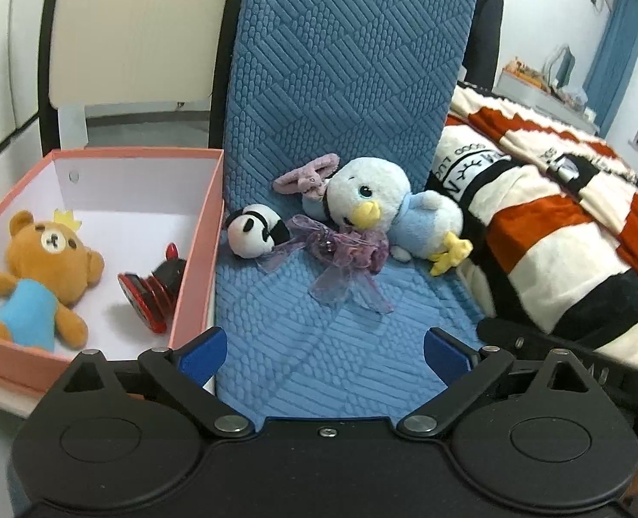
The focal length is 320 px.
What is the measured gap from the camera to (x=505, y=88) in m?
2.02

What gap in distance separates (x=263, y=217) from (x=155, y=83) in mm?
278

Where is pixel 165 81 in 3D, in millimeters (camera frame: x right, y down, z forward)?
(-237, -268, 402)

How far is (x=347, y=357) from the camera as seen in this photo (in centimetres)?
38.7

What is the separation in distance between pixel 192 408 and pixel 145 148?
18.63 inches

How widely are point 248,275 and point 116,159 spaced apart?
0.29 metres

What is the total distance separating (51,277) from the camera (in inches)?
11.34

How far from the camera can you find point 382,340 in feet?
1.36

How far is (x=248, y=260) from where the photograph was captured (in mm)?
469

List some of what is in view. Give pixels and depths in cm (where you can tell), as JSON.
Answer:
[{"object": "white-and-blue plush bird", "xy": [385, 209], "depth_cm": 48.3}, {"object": "blue quilted chair cushion", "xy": [329, 88], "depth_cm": 45.2}, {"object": "red-and-black toy", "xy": [154, 289], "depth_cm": 32.2}, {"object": "pink hair tie", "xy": [305, 179]}, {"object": "brown teddy bear", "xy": [40, 274]}, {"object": "purple gauzy bow", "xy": [346, 257], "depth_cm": 44.0}]

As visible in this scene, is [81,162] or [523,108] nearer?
[81,162]

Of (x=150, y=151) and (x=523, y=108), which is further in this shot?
(x=523, y=108)

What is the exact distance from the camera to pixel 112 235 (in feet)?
1.46

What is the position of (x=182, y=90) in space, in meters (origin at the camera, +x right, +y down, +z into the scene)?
(-0.212, -0.255, 0.417)

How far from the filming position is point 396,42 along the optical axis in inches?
16.47

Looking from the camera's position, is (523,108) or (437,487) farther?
(523,108)

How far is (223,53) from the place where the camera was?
387 mm

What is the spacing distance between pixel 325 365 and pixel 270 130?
34.9 cm
